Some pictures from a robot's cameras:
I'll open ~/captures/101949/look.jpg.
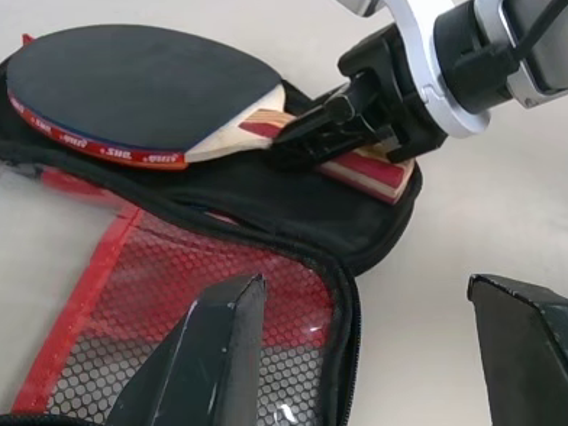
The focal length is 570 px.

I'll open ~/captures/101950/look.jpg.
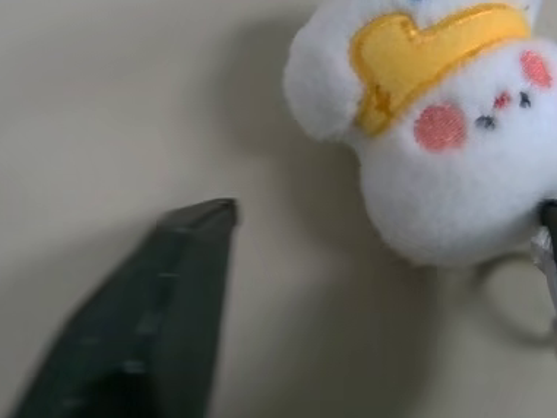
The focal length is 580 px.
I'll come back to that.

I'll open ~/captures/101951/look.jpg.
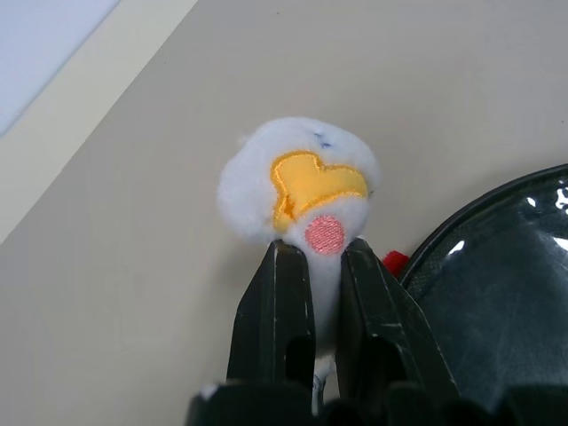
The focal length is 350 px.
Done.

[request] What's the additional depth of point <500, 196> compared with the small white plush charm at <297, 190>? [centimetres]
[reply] 5.8 centimetres
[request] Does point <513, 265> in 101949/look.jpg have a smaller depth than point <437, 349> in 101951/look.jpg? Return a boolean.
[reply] false
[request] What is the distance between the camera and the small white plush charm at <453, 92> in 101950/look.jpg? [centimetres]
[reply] 9.6 centimetres
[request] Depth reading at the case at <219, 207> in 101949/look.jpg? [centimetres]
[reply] 29.6 centimetres
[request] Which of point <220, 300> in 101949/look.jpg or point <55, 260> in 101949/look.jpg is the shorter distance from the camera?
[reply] point <220, 300> in 101949/look.jpg
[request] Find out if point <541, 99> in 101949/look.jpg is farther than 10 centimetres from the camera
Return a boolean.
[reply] true
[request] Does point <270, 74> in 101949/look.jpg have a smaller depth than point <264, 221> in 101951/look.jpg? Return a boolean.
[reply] false
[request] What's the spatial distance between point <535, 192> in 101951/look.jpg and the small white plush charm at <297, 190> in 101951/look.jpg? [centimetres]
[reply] 11.5 centimetres
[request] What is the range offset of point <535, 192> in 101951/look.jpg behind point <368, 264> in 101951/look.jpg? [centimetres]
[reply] 6.4 centimetres
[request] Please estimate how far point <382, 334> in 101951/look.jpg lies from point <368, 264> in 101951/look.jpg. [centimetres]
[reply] 1.9 centimetres
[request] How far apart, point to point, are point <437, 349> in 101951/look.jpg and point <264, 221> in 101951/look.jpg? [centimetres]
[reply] 4.9 centimetres
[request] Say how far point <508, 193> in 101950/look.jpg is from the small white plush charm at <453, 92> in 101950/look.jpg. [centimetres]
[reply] 2.0 centimetres
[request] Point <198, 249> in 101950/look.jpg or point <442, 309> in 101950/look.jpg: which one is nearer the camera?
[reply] point <198, 249> in 101950/look.jpg
